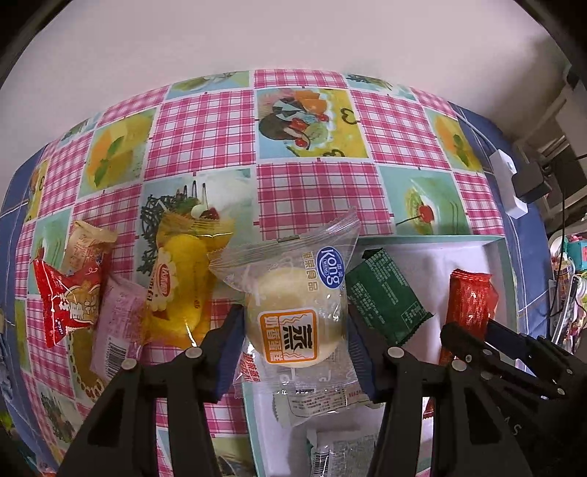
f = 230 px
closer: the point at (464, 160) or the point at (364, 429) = point at (364, 429)
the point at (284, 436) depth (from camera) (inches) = 5.6
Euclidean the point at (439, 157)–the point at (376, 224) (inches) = 6.2
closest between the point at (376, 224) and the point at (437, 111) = point at (376, 224)
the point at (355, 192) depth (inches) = 8.2
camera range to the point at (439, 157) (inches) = 9.3
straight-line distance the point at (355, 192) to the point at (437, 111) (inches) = 9.9
